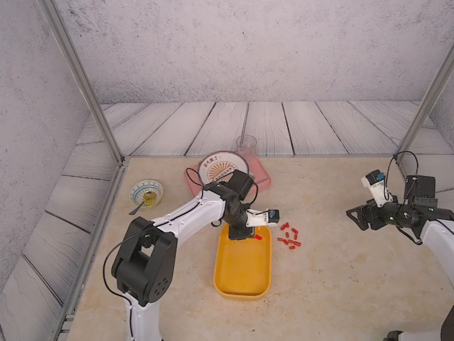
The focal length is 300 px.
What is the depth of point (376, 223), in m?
0.77
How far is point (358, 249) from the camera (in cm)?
96.3
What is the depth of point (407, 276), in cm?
90.8
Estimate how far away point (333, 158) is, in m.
1.24
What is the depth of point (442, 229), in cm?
56.6
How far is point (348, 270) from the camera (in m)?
0.92
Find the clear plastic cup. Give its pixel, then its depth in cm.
(246, 144), 122.3 cm
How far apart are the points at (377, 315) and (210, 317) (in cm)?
47.2
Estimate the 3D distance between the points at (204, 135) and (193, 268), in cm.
52.5
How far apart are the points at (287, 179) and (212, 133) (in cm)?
35.1
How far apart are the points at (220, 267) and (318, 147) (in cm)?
64.9
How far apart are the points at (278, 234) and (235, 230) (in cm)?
22.4
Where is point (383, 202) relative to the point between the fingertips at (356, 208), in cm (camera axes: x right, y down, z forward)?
3.3, -2.3, -9.6
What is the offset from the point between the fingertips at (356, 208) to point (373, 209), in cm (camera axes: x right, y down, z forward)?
0.2, -0.8, -10.8
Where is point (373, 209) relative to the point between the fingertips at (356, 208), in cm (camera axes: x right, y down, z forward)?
0.2, -0.7, -10.8
